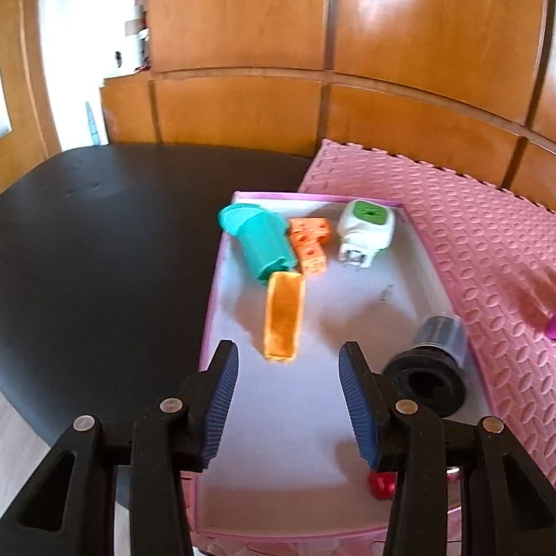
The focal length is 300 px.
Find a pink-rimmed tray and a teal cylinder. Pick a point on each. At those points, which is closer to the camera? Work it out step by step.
Pink-rimmed tray: at (211, 319), depth ≈ 19.8 cm
Teal cylinder: at (263, 244), depth ≈ 24.7 cm
Comparison: 19.8 < 24.7
Answer: pink-rimmed tray
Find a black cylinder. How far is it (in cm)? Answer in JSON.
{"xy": [433, 368], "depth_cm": 15.8}
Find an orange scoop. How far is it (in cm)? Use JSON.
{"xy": [285, 319], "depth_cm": 21.0}
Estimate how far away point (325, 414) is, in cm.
18.0
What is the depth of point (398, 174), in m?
0.442
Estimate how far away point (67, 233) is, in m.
0.364
